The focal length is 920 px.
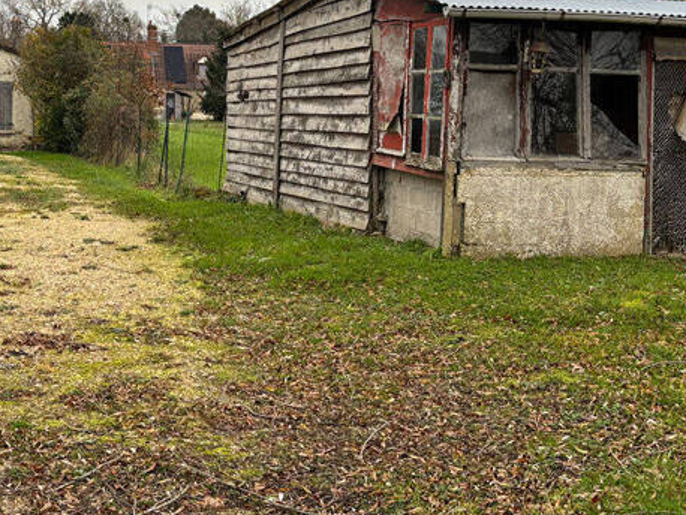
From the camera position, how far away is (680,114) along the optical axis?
10556 mm

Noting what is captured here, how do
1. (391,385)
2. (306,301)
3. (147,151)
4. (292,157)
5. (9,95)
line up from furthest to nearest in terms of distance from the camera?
(9,95) → (147,151) → (292,157) → (306,301) → (391,385)

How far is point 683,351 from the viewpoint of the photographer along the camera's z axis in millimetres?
6515

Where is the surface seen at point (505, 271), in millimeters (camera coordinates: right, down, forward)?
(1524, 104, 9216)

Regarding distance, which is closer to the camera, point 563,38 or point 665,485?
point 665,485

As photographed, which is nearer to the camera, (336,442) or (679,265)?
(336,442)

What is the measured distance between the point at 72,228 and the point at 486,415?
799 centimetres

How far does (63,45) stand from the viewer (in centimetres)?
2447

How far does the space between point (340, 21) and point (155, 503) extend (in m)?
9.34

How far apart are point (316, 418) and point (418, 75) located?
621 centimetres

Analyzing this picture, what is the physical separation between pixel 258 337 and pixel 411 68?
4.83m

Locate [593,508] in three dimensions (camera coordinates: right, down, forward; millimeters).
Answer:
(995, 996, 4093)

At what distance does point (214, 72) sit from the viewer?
1747 inches

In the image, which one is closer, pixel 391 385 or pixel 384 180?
pixel 391 385

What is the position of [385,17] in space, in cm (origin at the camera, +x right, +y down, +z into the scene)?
(52, -295, 1117)

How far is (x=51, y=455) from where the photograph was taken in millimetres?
4442

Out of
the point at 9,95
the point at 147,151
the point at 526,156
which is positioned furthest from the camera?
the point at 9,95

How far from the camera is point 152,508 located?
155 inches

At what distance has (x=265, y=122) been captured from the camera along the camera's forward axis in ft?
50.2

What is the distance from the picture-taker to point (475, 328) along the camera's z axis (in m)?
7.22

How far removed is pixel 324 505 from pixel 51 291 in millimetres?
4901

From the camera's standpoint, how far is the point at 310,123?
13.4m

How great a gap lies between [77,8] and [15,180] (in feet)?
141
